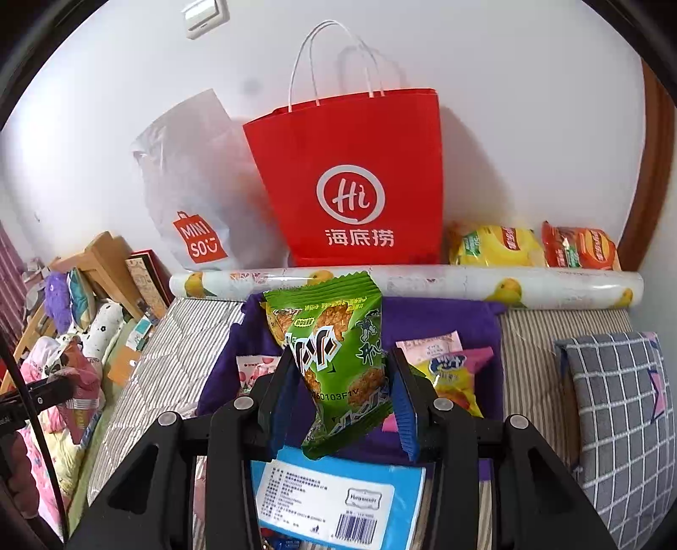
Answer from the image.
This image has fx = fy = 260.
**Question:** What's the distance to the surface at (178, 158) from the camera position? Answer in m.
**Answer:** 0.259 m

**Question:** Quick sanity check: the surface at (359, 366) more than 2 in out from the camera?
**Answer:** yes

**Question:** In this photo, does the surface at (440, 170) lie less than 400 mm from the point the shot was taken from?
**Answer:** yes

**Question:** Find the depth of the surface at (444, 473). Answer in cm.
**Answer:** 4.8 cm

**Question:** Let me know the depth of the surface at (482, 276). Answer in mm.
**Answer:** 294 mm

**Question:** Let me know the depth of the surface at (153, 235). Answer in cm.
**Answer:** 60.7 cm

